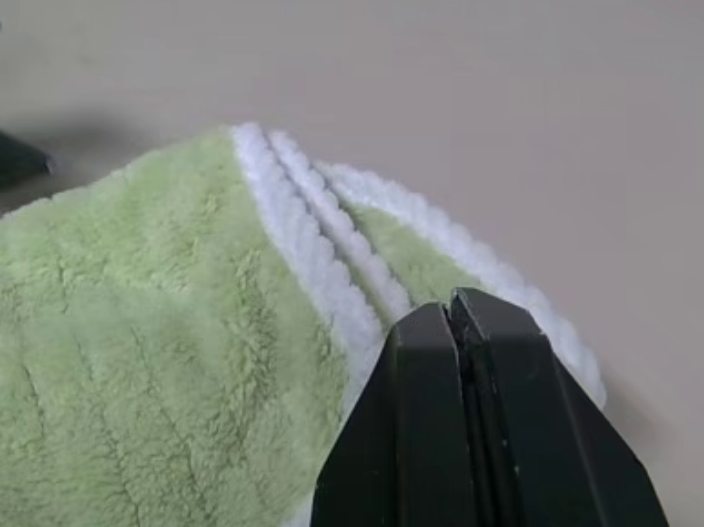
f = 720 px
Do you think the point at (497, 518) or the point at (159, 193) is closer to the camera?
point at (497, 518)
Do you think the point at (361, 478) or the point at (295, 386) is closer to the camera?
point at (361, 478)
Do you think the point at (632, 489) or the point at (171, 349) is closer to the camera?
point at (632, 489)
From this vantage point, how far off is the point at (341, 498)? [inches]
2.4
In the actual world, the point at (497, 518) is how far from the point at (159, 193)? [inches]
6.2
